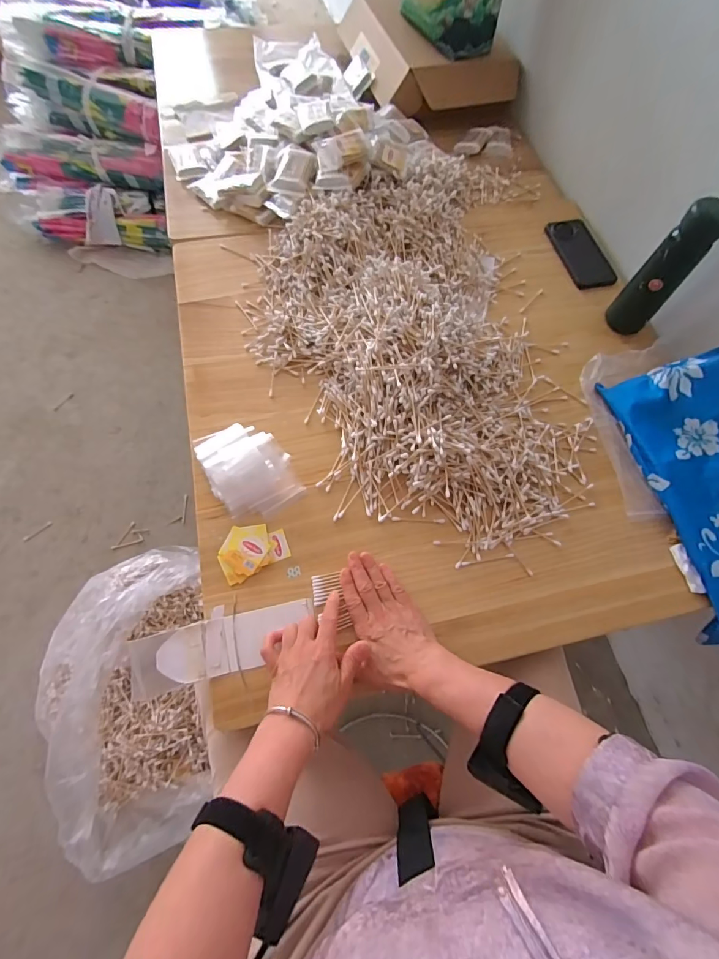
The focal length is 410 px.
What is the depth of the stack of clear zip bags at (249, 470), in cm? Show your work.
Edges: (228, 427), (269, 513)
True span across the view ≈ 12.5 cm
Apparent span = √((269 − 228)² + (513 − 427)²) = 95 px
Depth = focal length × true span / apparent span = 410 × 12.5 / 95 = 53.9 cm
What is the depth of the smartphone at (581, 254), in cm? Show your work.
Edges: (561, 221), (600, 288)
True span across the view ≈ 13.3 cm
Apparent span = √((600 − 561)² + (288 − 221)²) = 78 px
Depth = focal length × true span / apparent span = 410 × 13.3 / 78 = 69.9 cm
